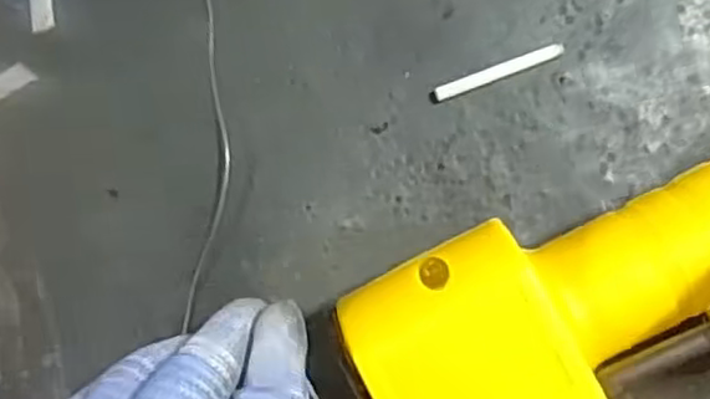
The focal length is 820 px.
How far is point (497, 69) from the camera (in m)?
0.249
